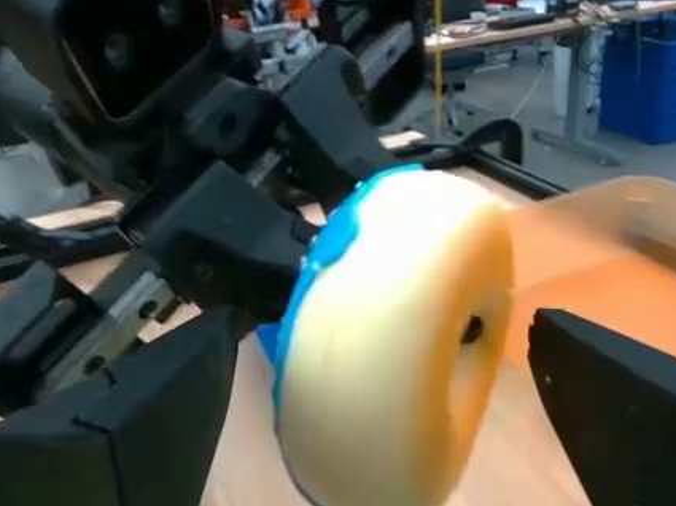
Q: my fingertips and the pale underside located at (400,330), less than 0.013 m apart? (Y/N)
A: N.
